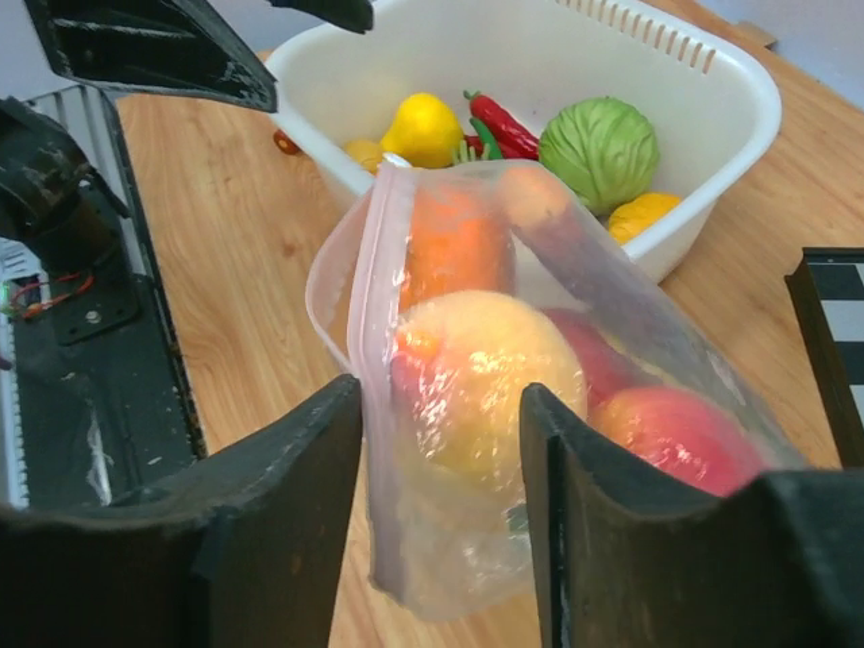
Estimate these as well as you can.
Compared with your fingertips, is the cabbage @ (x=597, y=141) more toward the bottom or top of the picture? top
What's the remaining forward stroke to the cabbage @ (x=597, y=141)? 32.3 cm
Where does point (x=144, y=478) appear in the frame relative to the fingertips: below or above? below
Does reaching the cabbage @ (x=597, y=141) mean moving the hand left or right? right
